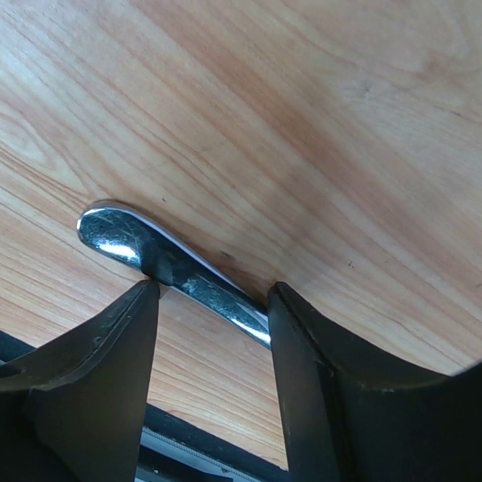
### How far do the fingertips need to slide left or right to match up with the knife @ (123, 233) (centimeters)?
left 2.8 cm

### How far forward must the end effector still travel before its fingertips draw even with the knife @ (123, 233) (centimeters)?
0.7 cm

